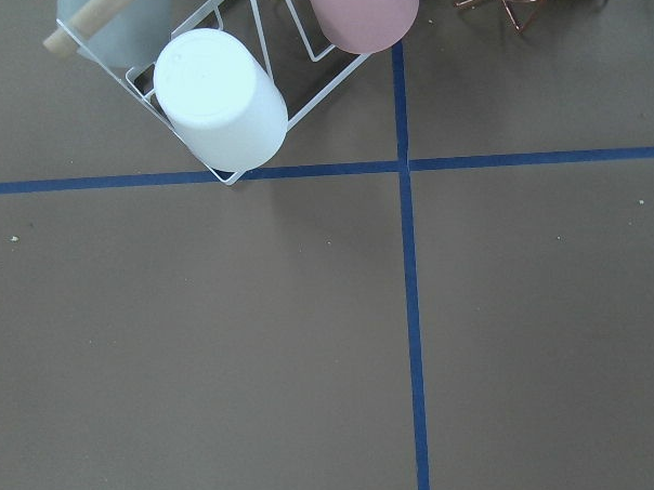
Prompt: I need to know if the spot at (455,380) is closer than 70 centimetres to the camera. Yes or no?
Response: Yes.

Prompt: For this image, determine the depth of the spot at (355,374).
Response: Close to 42.2 centimetres.

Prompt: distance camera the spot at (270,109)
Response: Roughly 31.0 centimetres.

